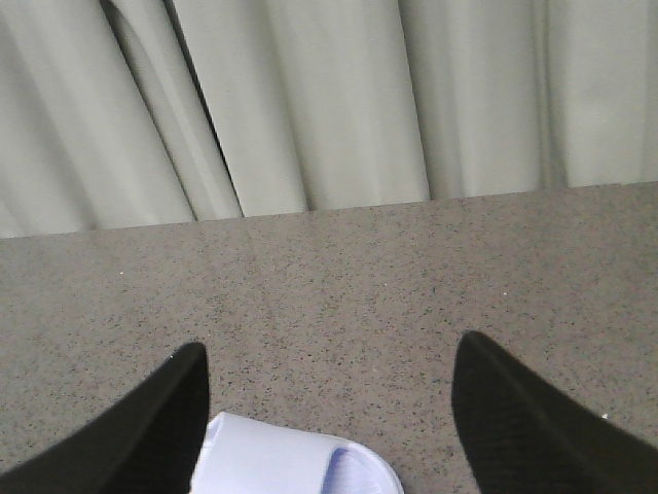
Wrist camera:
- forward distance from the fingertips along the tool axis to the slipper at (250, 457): 0.149 m
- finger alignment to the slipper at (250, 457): left 0.050 m; down 0.168 m
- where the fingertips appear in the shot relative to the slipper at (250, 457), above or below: above
